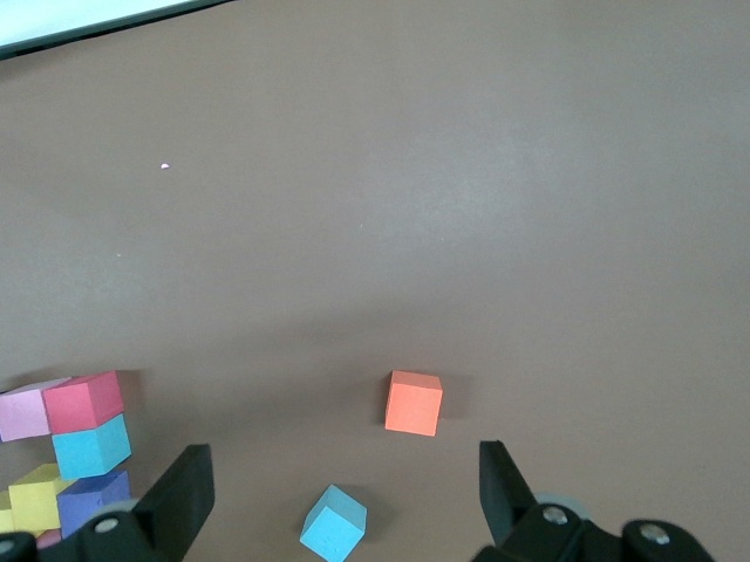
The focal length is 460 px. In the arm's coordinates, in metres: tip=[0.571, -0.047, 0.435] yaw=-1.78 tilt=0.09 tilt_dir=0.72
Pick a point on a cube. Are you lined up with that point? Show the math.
Cube: pixel (415, 397)
Going straight down, the gripper lands at: (389, 306)
Gap right in the picture ≈ 0.032 m
Gap up in the picture ≈ -0.106 m
Picture right, in the arm's axes = (cos(yaw), sin(yaw)) = (cos(-1.78), sin(-1.78)) = (-0.208, -0.978)
Picture up, in the arm's axes = (-sin(yaw), cos(yaw)) = (0.978, -0.208)
Move = gap right × picture right + gap up × picture up = 0.032 × (-0.208, -0.978) + (-0.106) × (0.978, -0.208) = (-0.110, -0.009) m
New position = tip + move = (0.571, -0.047) + (-0.110, -0.009) = (0.461, -0.056) m
Length of the move = √((-0.110)² + (-0.009)²) = 0.110 m
Lined up (within 0.02 m)? 0.110 ≥ 0.02, so no
